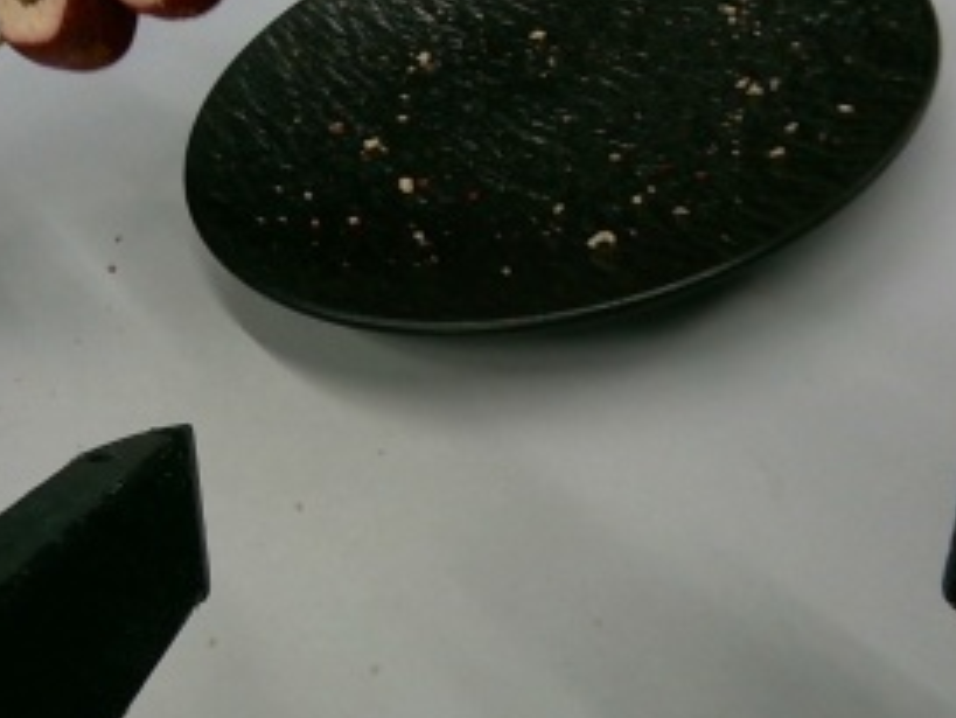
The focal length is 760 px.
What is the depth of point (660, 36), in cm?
23.2
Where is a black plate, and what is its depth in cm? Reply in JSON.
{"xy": [513, 141], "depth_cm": 21.8}
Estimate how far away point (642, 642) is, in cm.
13.5
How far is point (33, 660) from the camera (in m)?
0.06
